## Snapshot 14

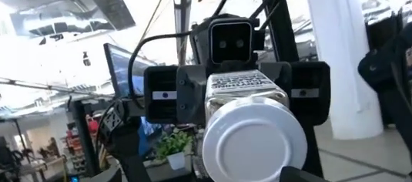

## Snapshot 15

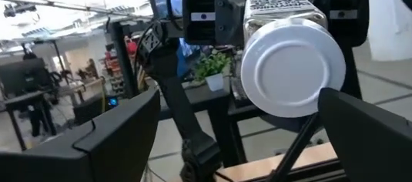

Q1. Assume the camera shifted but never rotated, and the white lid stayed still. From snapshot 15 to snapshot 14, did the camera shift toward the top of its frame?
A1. Yes.

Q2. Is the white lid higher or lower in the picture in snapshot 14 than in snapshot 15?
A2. Lower.

